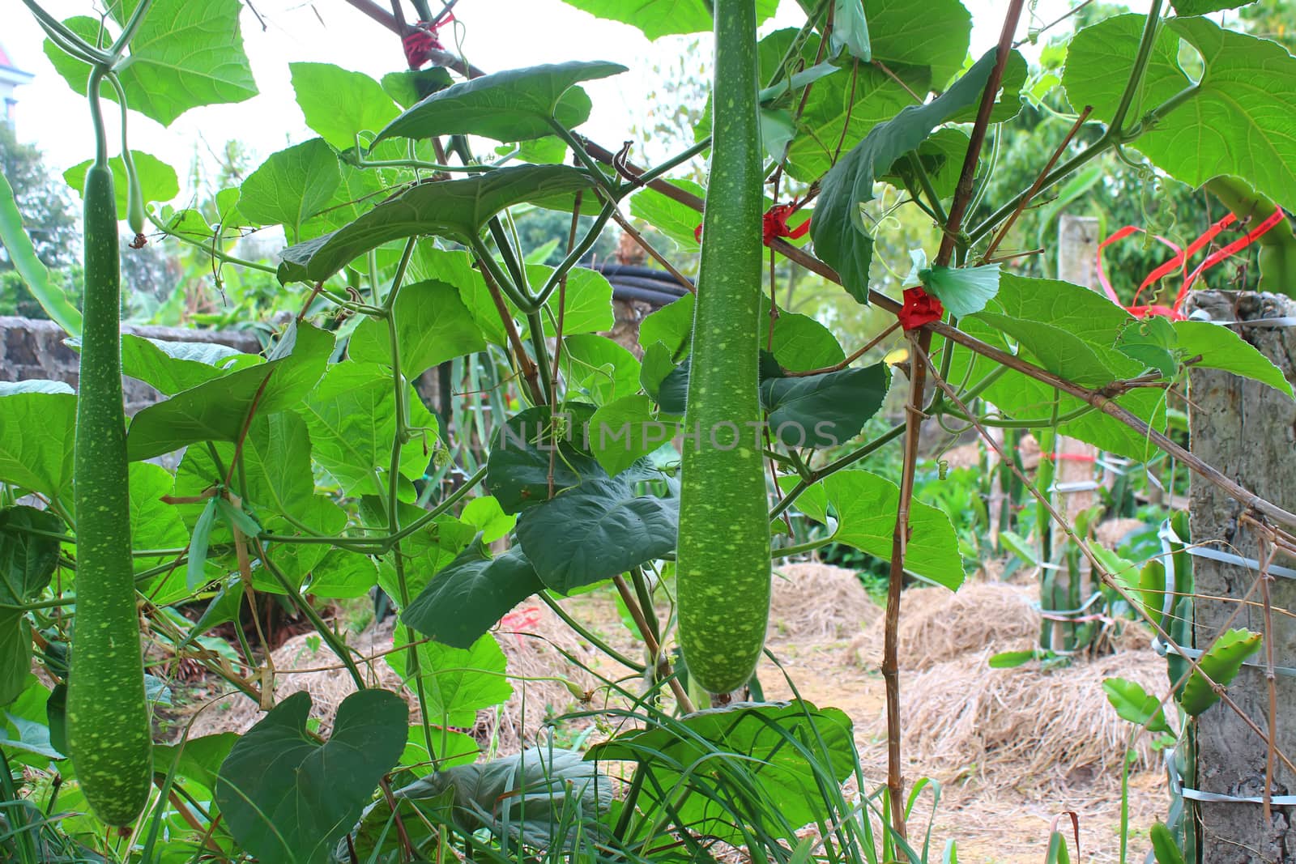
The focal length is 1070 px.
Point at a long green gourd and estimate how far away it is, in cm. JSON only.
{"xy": [104, 542], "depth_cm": 78.3}
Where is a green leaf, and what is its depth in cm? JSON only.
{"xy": [432, 214], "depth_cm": 88.4}
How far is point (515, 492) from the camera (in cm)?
94.8
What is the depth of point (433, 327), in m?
1.090
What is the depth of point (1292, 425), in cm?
122.6
